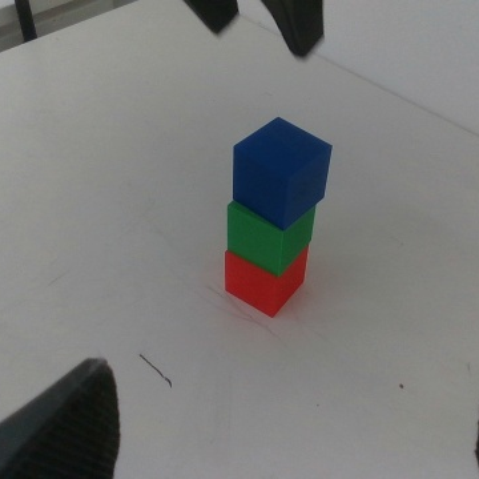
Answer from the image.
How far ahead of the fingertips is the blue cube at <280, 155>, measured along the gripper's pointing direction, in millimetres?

Roughly 310 mm.

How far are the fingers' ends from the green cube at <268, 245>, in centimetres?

approx 33.7 cm

